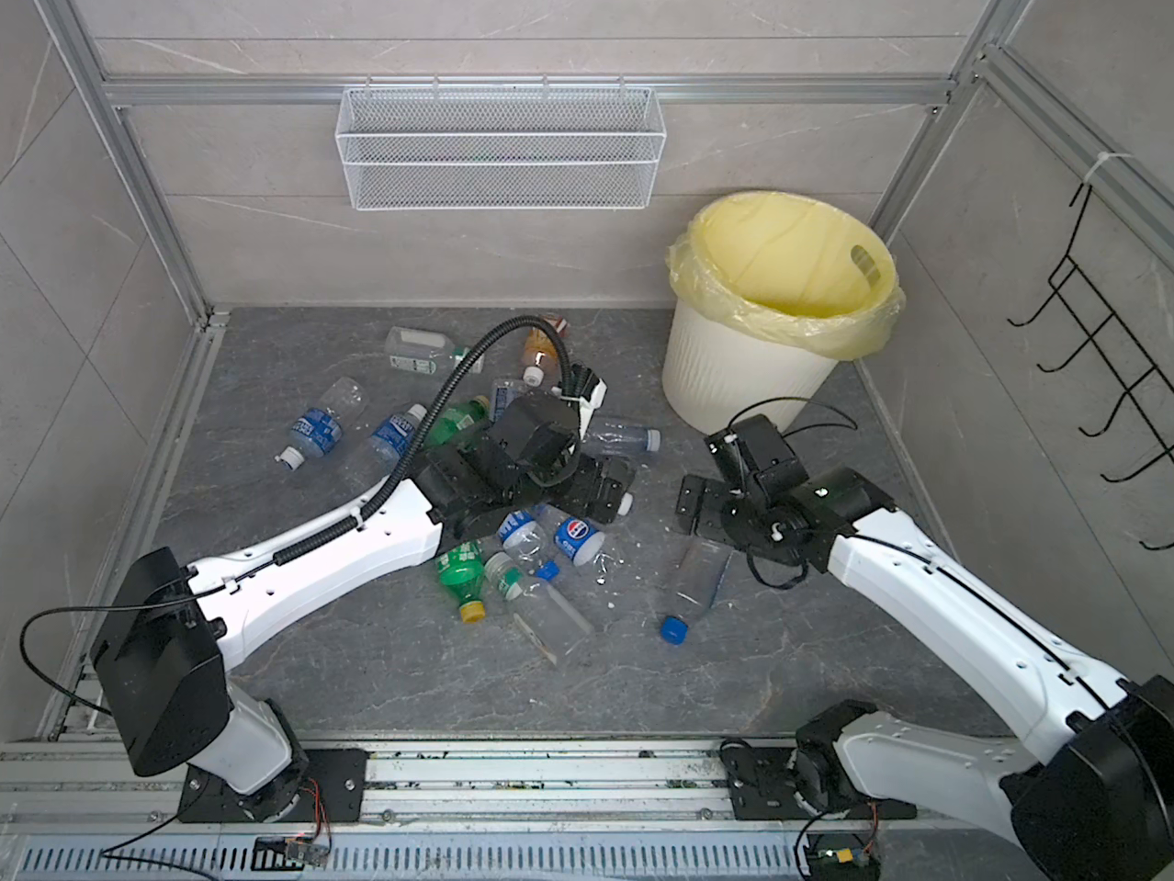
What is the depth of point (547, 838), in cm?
72.1
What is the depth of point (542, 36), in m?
0.893
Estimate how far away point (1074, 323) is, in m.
0.771
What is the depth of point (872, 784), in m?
0.617
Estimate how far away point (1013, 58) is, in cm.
85.7
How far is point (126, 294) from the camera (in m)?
1.020
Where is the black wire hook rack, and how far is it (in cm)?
(1107, 354), 73.8 cm
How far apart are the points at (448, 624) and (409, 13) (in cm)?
79.6
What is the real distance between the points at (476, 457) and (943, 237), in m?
0.847
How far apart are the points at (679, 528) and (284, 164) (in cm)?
78.3
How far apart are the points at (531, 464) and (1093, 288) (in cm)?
67.9
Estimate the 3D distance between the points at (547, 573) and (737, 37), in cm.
75.8
